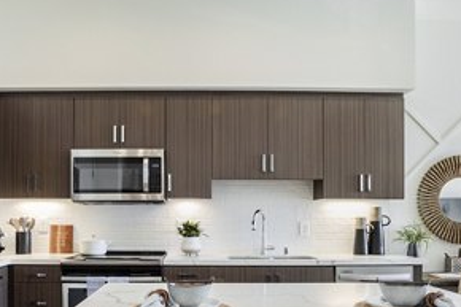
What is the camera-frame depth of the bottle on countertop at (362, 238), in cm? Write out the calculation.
Edges: (361, 216), (361, 255)
True span across the view ≈ 33.7 cm
Apparent span = 255 − 216 = 39 px
Focal length ≈ 510 px
Depth = focal length × true span ÷ apparent span = 510 × 33.7 ÷ 39 = 440.7 cm
